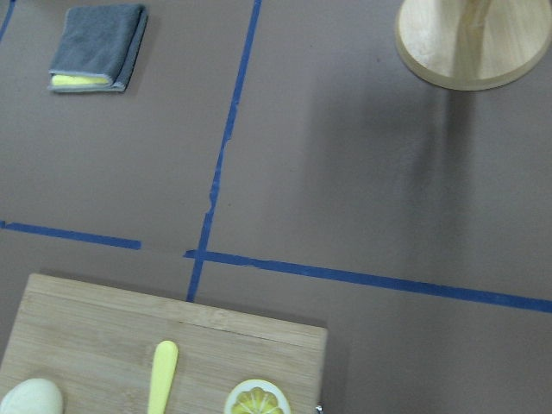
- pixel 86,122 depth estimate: 0.501 m
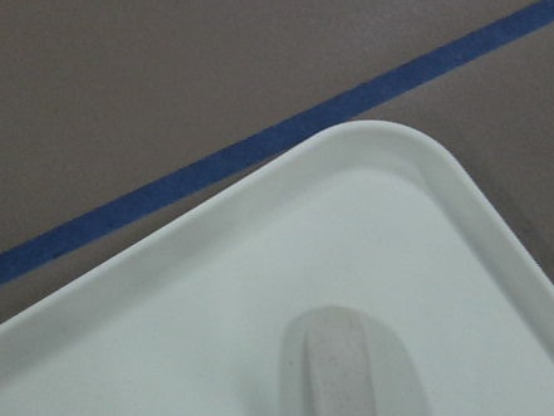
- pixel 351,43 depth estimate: 0.210 m
